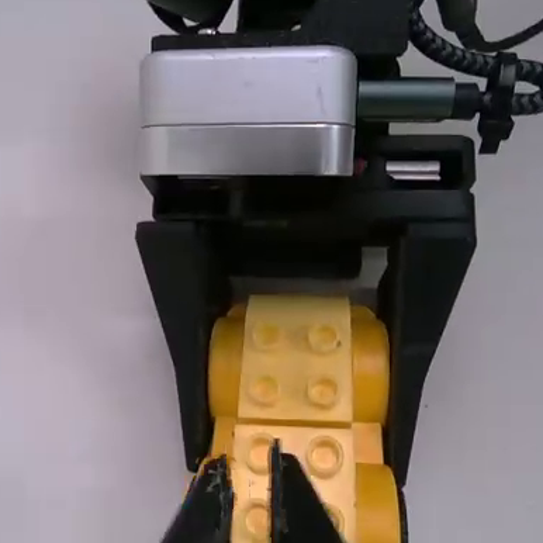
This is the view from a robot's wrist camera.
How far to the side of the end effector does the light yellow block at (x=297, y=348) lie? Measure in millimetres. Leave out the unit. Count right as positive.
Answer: 16
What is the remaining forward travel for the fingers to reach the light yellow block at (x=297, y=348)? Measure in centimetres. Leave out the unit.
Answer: 6.5
